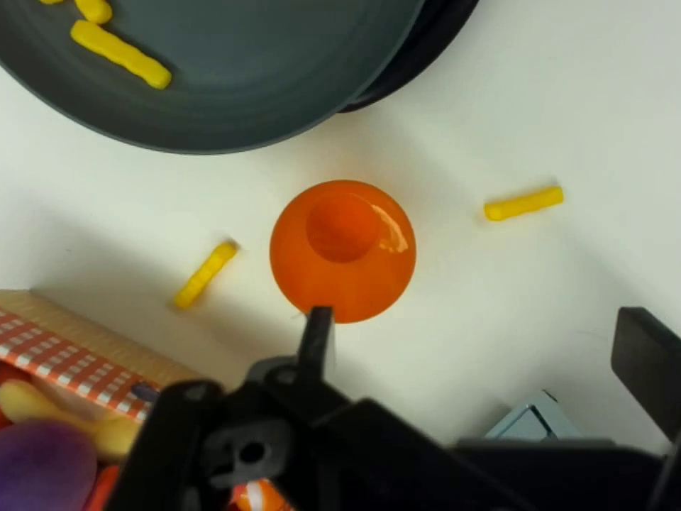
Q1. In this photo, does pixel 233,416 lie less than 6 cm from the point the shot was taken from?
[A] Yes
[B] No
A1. [B] No

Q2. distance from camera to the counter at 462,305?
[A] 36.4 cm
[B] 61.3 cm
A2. [A] 36.4 cm

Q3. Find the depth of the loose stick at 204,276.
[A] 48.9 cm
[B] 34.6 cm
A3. [B] 34.6 cm

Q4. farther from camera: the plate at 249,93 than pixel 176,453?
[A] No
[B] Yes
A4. [B] Yes

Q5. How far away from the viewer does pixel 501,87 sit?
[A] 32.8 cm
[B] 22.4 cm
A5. [A] 32.8 cm

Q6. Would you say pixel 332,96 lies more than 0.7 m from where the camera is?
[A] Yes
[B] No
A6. [B] No

